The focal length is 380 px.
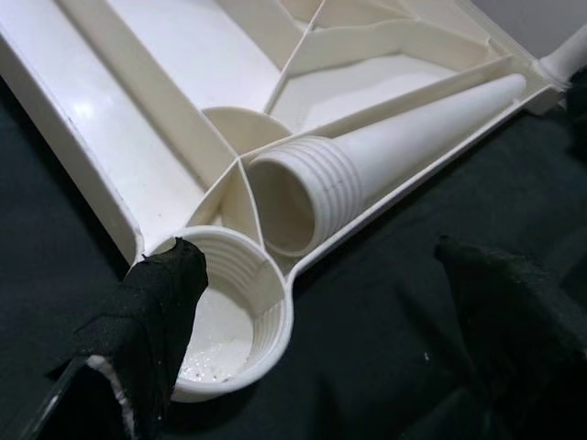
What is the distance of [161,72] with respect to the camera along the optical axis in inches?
7.21

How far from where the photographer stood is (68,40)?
21.2 centimetres

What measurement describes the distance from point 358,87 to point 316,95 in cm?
4.8

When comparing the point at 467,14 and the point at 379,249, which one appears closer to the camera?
the point at 379,249

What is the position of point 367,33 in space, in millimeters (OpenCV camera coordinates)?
(59, -155, 306)

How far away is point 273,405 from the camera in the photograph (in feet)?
0.476

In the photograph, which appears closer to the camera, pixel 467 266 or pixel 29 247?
pixel 467 266

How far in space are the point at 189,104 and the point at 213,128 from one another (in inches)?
0.76

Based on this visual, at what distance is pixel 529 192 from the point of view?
307mm

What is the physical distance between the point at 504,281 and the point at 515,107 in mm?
347

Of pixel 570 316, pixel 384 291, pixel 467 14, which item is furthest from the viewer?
pixel 467 14

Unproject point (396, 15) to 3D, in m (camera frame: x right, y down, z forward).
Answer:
(0.092, -0.187, 0.336)

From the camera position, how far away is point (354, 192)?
17.8cm

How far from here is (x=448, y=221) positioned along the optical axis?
0.815 feet

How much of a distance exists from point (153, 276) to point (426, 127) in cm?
21.1

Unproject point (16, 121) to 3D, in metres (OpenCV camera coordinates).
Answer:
(-0.131, -0.046, 0.172)

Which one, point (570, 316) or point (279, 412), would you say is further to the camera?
point (279, 412)

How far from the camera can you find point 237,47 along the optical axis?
0.271 meters

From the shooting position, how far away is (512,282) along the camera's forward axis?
7.1cm

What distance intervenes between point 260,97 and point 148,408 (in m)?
0.215

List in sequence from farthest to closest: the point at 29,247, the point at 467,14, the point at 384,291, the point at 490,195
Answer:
the point at 467,14 → the point at 490,195 → the point at 384,291 → the point at 29,247

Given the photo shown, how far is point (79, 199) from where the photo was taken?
0.161 meters

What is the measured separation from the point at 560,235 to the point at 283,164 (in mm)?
246
